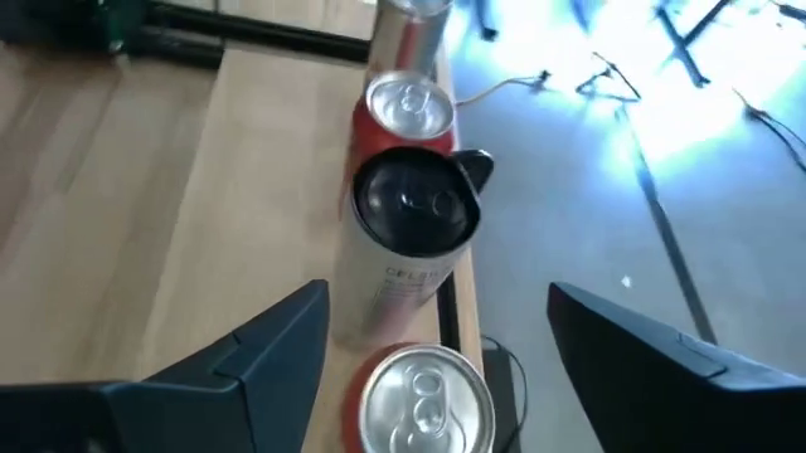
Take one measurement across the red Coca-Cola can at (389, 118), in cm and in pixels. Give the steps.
Physical span ≈ 6.1 cm
Opposite edges: (352, 127), (452, 105)
Span in the image = √((452 - 352)² + (127 - 105)²) = 102 px
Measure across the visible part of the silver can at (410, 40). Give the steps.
Physical span ≈ 5.1 cm
Opposite edges: (371, 35), (439, 45)
Span in the image = √((439 - 371)² + (45 - 35)²) = 69 px
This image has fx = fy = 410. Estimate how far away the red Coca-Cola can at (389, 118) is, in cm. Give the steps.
Distance from the camera = focal length · physical span / span in the image = 410 · 6.1 / 102 = 24.5 cm
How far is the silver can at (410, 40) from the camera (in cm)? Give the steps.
Distance from the camera = focal length · physical span / span in the image = 410 · 5.1 / 69 = 30.3 cm
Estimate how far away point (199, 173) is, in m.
0.32
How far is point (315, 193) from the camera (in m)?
0.34
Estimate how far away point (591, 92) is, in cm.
206.1
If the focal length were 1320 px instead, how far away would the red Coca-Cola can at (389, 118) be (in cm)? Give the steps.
Distance from the camera = focal length · physical span / span in the image = 1320 · 6.1 / 102 = 78.9 cm
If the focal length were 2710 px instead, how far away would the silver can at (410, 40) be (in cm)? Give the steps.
Distance from the camera = focal length · physical span / span in the image = 2710 · 5.1 / 69 = 200.3 cm
